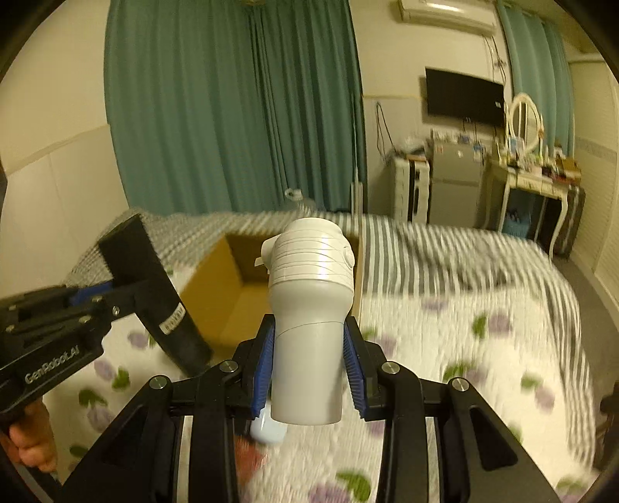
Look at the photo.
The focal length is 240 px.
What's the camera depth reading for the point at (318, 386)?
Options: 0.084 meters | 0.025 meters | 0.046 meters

0.084 meters

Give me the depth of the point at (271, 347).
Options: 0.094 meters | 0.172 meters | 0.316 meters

0.094 meters

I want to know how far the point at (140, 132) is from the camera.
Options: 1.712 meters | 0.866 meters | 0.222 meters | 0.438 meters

0.866 meters

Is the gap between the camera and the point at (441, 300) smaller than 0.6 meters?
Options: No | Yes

Yes

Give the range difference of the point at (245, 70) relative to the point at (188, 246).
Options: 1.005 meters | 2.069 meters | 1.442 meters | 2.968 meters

1.005 meters

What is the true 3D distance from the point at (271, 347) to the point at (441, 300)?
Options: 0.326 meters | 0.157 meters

0.326 meters

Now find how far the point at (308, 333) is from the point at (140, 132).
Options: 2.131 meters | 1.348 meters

1.348 meters

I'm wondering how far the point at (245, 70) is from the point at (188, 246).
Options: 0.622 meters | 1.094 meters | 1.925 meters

1.925 meters

